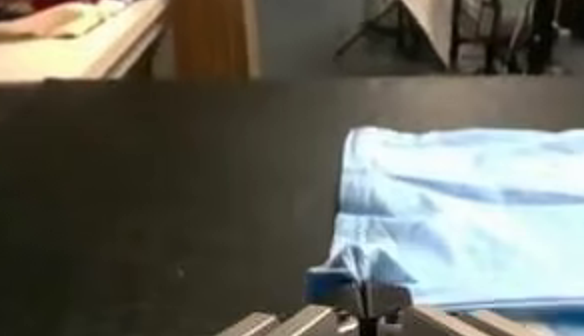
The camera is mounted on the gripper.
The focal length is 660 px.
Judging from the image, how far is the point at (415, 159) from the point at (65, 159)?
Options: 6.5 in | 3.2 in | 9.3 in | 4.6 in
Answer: 9.3 in
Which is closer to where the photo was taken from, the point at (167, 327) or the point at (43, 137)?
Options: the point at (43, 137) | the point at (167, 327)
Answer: the point at (167, 327)
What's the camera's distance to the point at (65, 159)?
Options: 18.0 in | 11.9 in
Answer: 18.0 in
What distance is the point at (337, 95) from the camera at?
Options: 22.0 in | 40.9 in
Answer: 22.0 in
